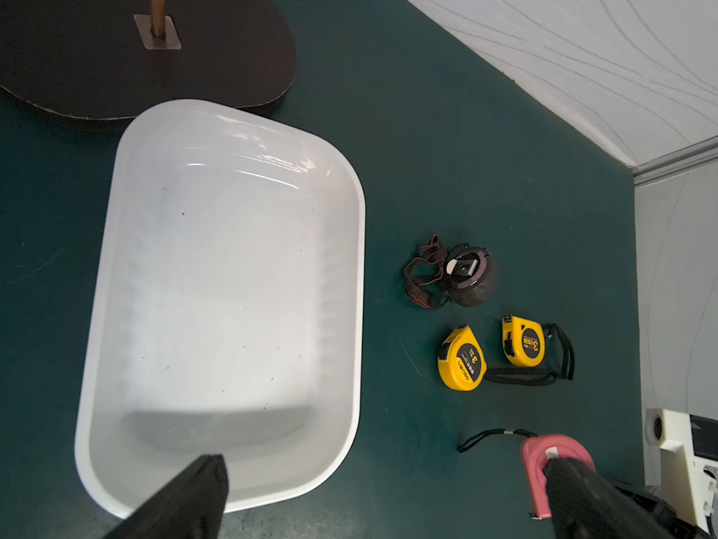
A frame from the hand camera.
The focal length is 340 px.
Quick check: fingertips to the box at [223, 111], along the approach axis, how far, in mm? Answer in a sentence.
For the fingertips to be even with the box at [223, 111], the arm must advance 204 millimetres.
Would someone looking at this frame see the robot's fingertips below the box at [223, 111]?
Yes.
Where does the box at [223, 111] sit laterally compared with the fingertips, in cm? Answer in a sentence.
Seen from the wrist camera, the box at [223, 111] is offset from the fingertips by 11.7 centimetres left.
